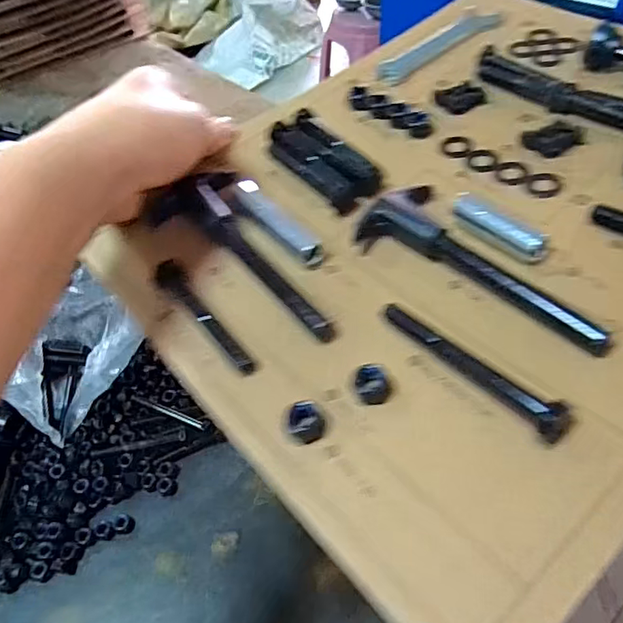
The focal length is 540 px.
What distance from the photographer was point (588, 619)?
39.76 inches

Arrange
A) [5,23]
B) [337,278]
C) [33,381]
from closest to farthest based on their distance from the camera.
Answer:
[337,278]
[33,381]
[5,23]

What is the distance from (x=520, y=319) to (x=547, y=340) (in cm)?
1.6

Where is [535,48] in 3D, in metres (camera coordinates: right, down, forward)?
(0.155, -0.182, 0.372)

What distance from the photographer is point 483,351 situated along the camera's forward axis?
0.233 metres

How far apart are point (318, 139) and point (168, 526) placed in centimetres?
37.1

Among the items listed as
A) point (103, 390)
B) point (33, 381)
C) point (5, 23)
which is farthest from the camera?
point (5, 23)

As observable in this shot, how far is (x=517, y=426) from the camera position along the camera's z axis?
20.9cm

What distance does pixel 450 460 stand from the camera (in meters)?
0.206

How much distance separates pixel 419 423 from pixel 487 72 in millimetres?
253

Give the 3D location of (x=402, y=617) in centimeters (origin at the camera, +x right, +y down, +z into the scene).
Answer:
(3.0, 10.1, 17.8)

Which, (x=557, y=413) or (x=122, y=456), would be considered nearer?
(x=557, y=413)

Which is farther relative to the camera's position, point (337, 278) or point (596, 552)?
point (337, 278)

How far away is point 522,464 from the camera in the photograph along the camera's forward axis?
19.9cm

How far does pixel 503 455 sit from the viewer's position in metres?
0.202

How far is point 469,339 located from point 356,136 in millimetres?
160

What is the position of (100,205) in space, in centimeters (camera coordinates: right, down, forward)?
(-9.7, -4.9, 24.8)

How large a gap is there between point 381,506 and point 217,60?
2806mm

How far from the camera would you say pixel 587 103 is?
12.27 inches

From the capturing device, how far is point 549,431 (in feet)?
0.657

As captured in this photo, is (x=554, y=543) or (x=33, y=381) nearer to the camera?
(x=554, y=543)

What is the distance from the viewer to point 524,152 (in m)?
0.309

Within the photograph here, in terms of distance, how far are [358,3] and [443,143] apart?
1867mm
